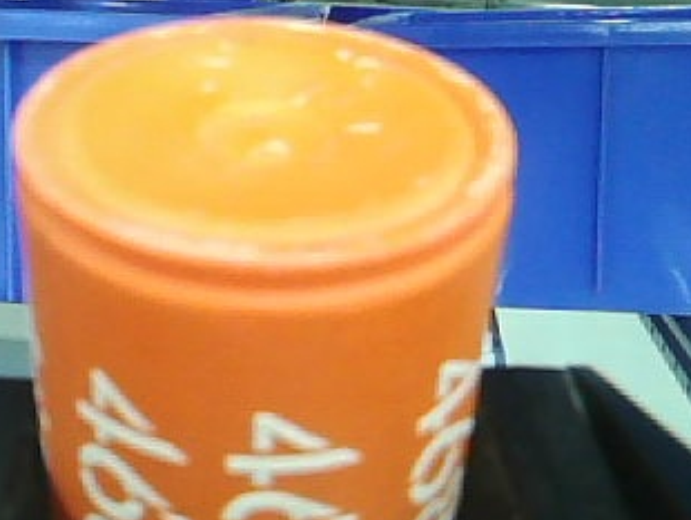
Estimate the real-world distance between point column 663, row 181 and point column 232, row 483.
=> Around 23.3 inches.
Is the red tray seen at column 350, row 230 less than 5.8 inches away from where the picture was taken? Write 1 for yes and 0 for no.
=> I can't find the red tray in this picture.
